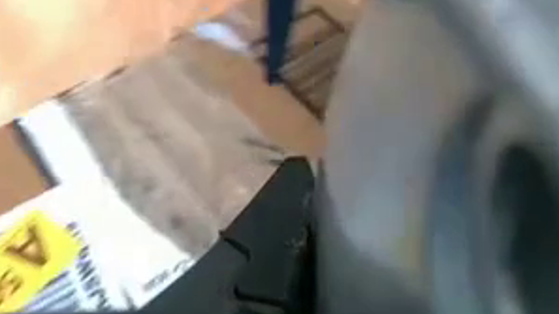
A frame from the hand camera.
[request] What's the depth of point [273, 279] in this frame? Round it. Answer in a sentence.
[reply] From the viewpoint of this photo, point [273, 279] is 7 cm away.
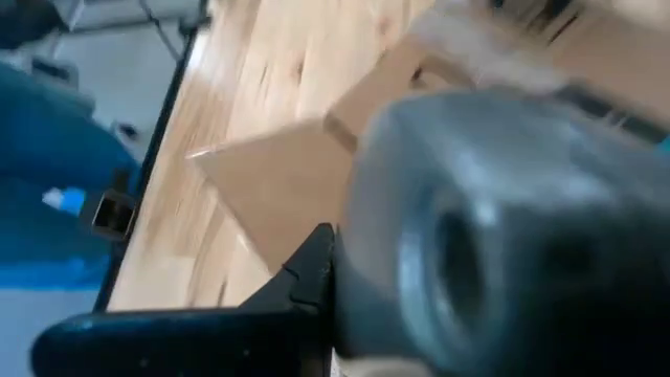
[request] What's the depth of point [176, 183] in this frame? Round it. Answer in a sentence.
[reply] From the viewpoint of this photo, point [176, 183] is 42 cm away.
